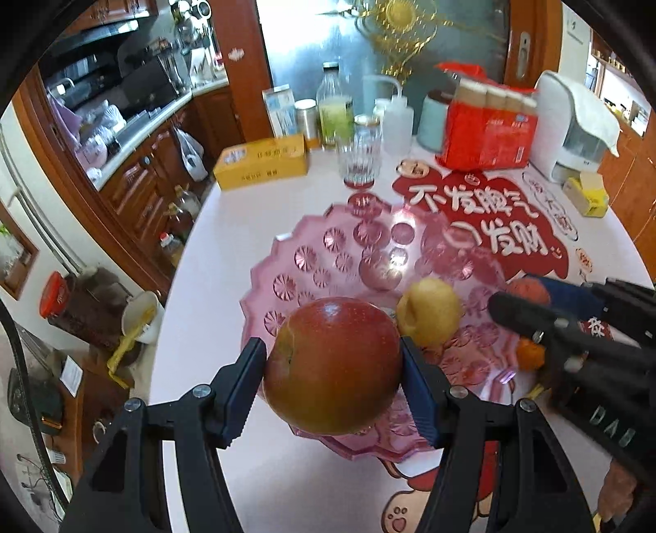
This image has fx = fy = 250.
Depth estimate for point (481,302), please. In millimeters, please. 237 mm
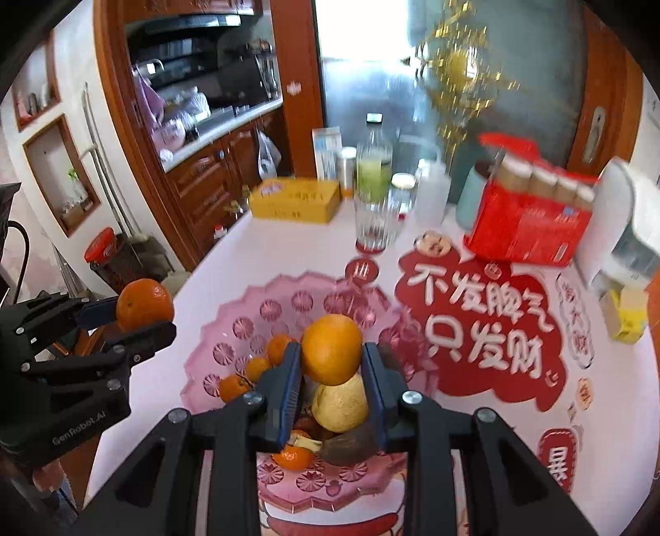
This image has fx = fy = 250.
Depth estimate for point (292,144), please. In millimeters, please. 555 mm
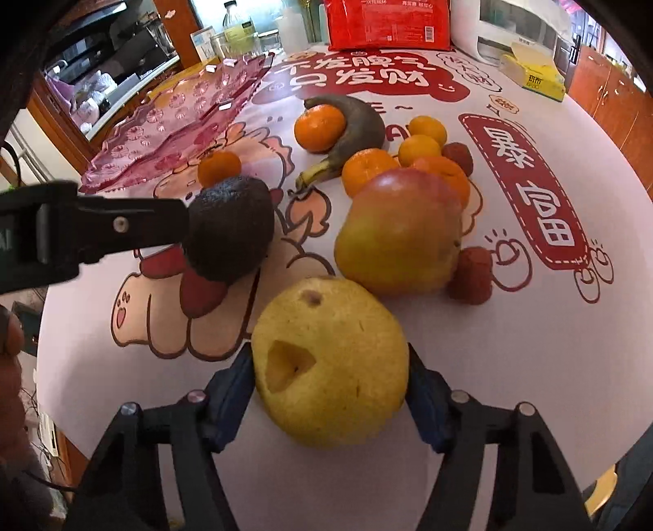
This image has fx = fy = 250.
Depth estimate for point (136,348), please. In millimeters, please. 151 mm
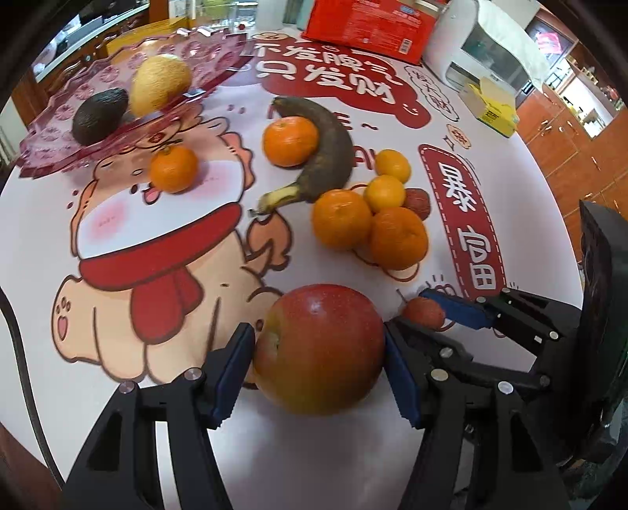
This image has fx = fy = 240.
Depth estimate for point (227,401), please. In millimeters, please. 73 mm
